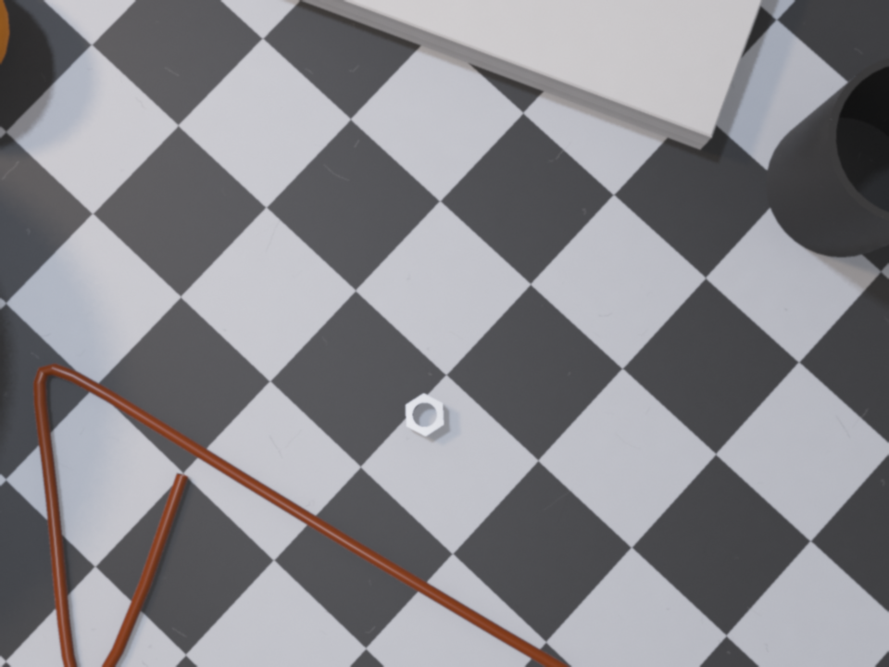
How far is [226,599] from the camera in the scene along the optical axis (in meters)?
0.44

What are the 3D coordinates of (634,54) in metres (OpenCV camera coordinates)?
(0.083, -0.121, 0.439)

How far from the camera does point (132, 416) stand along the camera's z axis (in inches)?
17.49

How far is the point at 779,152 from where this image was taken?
0.44m

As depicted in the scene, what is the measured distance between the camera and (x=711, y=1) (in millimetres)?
441

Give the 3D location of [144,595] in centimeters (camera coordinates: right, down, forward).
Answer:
(-13.0, 11.3, 43.8)

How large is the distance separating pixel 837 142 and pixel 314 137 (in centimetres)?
23.6

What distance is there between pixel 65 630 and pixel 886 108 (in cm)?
41.9

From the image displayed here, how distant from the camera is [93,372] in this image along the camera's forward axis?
451mm

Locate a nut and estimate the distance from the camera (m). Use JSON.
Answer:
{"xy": [411, 409], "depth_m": 0.440}

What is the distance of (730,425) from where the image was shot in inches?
17.61

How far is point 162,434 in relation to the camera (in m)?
0.44

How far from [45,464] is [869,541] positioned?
362 mm

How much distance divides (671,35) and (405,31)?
11.7 centimetres

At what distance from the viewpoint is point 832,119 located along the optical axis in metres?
0.38
